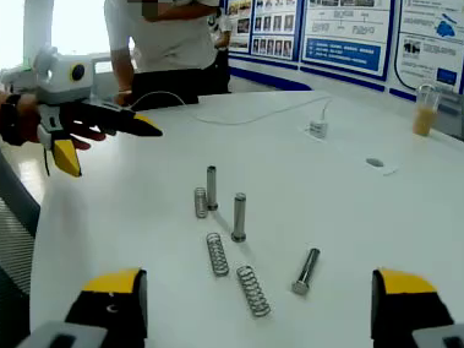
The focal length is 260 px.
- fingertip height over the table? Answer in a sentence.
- The drop is 9.8 cm.
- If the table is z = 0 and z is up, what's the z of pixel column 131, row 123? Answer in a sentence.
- It's 9.8 cm up.
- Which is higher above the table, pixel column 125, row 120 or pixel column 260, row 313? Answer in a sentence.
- It's pixel column 125, row 120.
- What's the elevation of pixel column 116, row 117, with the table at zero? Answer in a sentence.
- It's 10.8 cm up.
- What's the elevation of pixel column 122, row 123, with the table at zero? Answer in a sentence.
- Its height is 9.9 cm.
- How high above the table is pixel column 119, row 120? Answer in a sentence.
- Its height is 10.3 cm.
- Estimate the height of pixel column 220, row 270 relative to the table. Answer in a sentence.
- It's 0.0 cm up.
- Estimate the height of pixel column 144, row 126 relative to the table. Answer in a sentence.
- It's 9.2 cm up.
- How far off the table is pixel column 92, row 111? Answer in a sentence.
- It's 12.1 cm up.
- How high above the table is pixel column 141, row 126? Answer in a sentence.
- It's 9.3 cm up.
